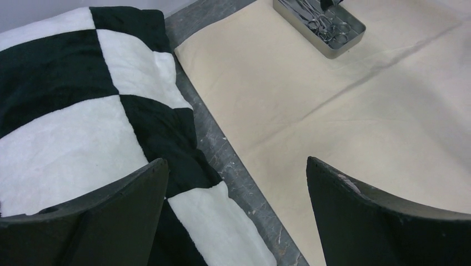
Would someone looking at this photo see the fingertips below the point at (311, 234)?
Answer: No.
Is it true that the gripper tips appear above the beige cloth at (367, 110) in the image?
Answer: No.
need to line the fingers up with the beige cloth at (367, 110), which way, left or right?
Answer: Easy: right.
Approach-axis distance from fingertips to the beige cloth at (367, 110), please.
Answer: I'd say 8.8 inches.
